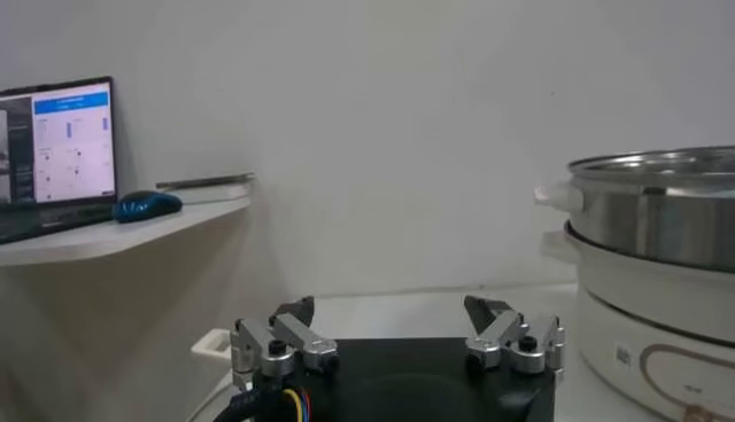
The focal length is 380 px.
please estimate depth for the spot at column 620, row 365
Roughly is fine.
Answer: 35 cm
Which is the more faraway one, the spot at column 56, row 240 or the spot at column 620, row 389?
Answer: The spot at column 56, row 240
What's the z-distance of the spot at column 21, row 205 from the camera? Roughly is fine.
Answer: 73 cm
Quick one: depth of the spot at column 175, row 385? Roughly is fine.
Answer: 85 cm
